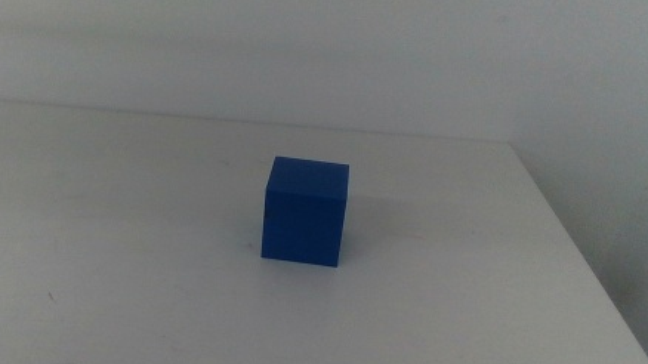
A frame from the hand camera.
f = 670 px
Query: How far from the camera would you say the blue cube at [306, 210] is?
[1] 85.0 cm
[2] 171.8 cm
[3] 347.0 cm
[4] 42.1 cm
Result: 4
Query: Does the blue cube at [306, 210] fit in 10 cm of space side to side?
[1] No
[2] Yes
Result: 2
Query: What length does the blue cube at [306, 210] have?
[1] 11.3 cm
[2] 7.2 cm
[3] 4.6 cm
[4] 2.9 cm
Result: 2
